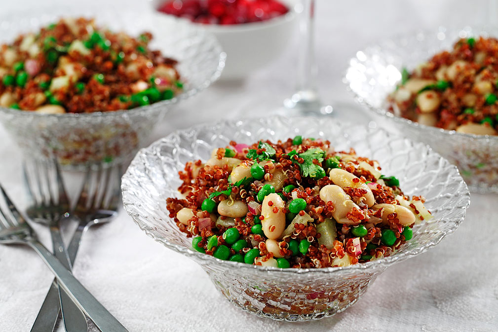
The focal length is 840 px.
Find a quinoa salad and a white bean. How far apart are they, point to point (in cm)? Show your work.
Quinoa salad: pixel (293, 205), depth ≈ 34.8 cm
White bean: pixel (349, 181), depth ≈ 36.0 cm
Gap across the image ≈ 2.6 cm
Depth gap = 36.0 - 34.8 = 1.2 cm
Total distance = sqrt(gap across the image^2 + depth gap^2) = sqrt(2.6^2 + 1.2^2) = 2.9 cm
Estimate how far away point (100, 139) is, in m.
0.471
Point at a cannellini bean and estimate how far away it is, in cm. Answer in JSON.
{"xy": [273, 216], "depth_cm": 34.7}
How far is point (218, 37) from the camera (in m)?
0.559
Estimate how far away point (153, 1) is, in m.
0.606
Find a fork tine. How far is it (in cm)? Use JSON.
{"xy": [60, 186], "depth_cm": 45.6}
